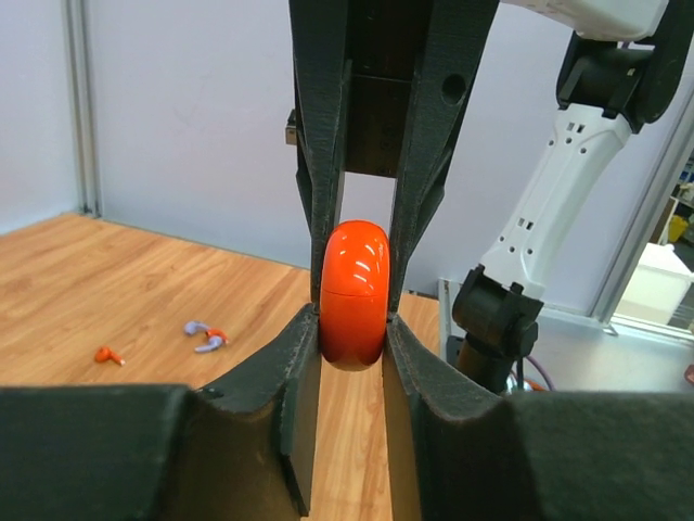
[request] Please tell me how long the tiny orange-red plastic earbud located at x=355, y=282 is.
[reply] ~1.8 inches
[request] How far back from the lens is the tiny orange-red plastic earbud located at x=355, y=282?
[reply] ~4.6 inches
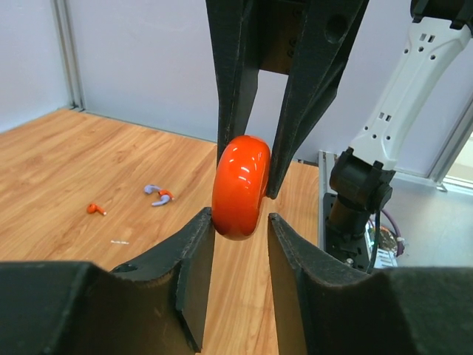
[request] Please tell me how long the orange disc located at x=240, y=183 is.
[reply] ~1.8 inches
[request] How far back from the lens is the orange disc located at x=240, y=183?
[reply] ~4.5 inches
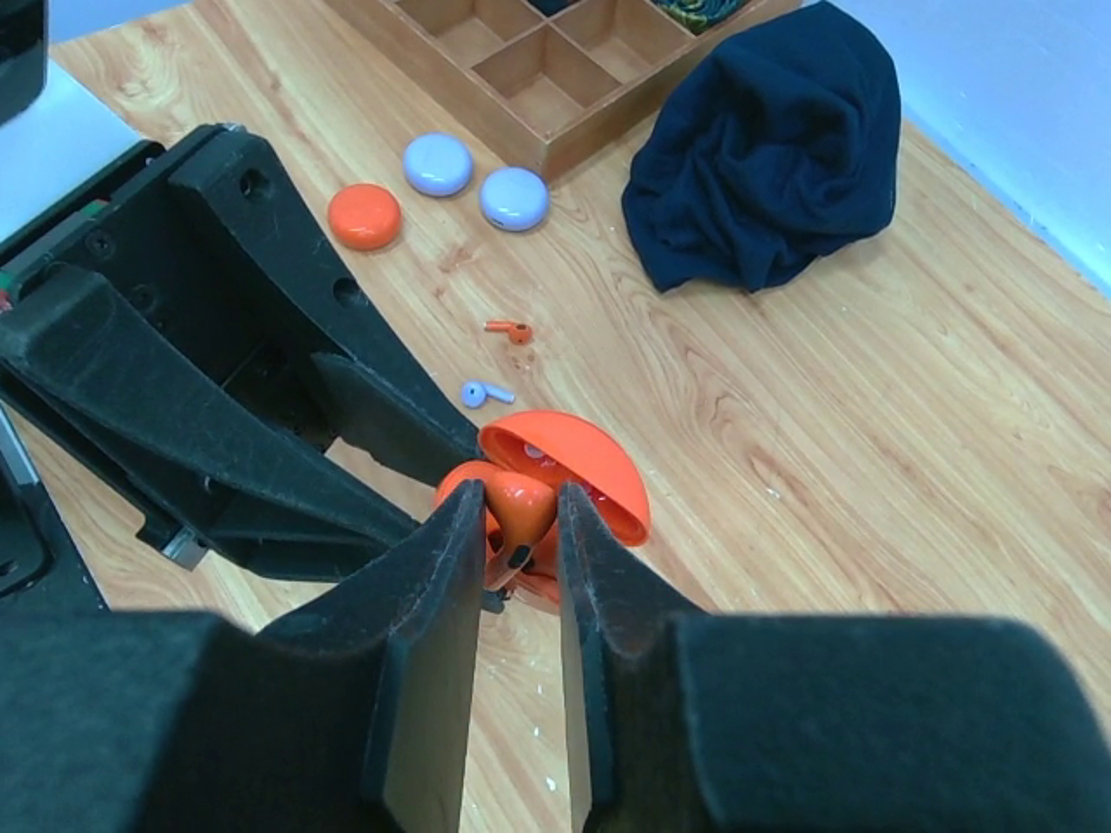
[request] How far back from the lens is the wooden compartment tray?
[reply] ~21.5 inches
